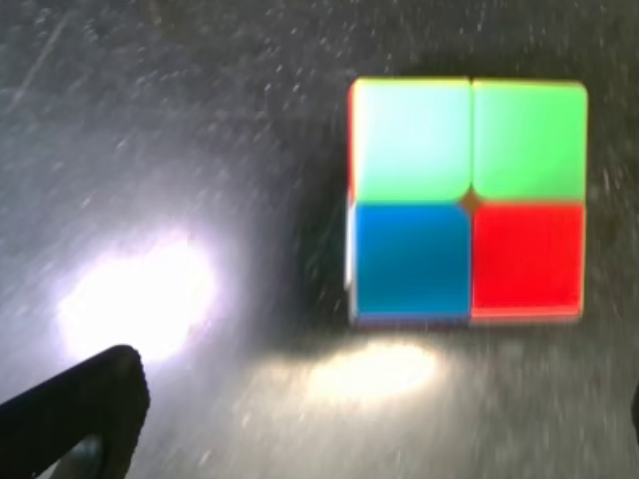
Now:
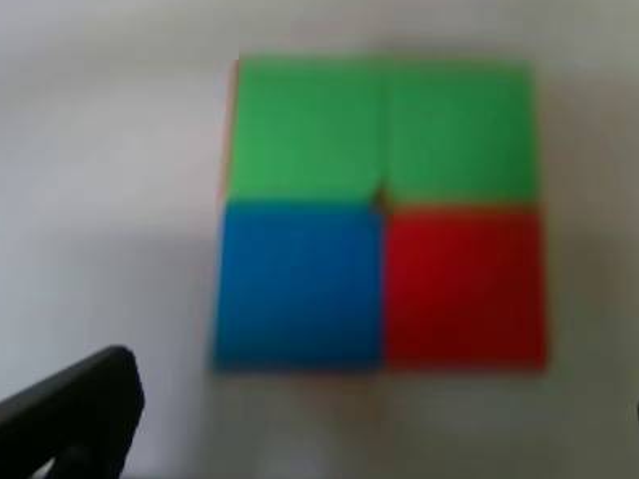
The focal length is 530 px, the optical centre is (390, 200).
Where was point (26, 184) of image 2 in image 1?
out of view
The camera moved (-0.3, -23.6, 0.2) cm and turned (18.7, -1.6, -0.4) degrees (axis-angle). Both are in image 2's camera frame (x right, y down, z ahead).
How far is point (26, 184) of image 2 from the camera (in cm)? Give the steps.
Same point in image 1: out of view, so can't triangulate
Depth by eye: about 16.5 cm
